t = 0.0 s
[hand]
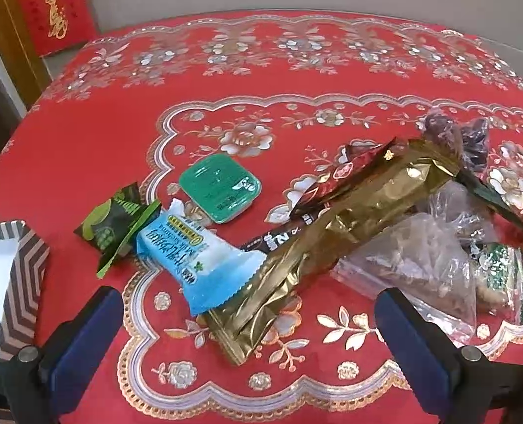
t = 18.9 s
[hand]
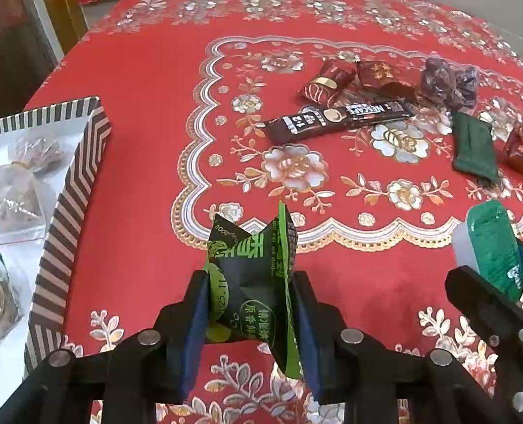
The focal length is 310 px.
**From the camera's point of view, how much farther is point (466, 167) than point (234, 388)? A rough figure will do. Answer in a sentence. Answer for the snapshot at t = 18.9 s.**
The distance from the camera to point (466, 167) exceeds that to point (234, 388) by 3 in.

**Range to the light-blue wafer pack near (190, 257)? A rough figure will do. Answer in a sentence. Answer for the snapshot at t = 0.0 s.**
Looking through the camera, the light-blue wafer pack near (190, 257) is about 6 in away.

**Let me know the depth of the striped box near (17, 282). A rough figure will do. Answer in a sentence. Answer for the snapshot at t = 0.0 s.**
Looking through the camera, the striped box near (17, 282) is about 6 in away.

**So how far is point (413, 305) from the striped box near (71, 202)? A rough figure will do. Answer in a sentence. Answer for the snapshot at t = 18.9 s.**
The direct distance between point (413, 305) and the striped box near (71, 202) works out to 9 in.

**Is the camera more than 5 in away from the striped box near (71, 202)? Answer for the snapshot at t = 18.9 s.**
yes

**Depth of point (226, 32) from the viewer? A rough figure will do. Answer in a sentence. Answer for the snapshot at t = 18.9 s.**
The depth at point (226, 32) is 13 in.

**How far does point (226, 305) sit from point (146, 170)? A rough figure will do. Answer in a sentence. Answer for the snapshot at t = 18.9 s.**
The estimated distance from point (226, 305) to point (146, 170) is 6 in.

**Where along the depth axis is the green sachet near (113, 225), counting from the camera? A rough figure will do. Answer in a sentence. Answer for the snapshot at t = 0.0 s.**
The estimated depth of the green sachet near (113, 225) from the camera is 7 in.

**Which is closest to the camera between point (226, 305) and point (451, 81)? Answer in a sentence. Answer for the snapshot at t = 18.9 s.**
The nearer to the camera, of point (226, 305) and point (451, 81), is point (226, 305).

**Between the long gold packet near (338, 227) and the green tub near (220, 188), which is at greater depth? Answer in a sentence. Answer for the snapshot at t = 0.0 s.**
Between the long gold packet near (338, 227) and the green tub near (220, 188), the object deeper in the scene is the green tub.

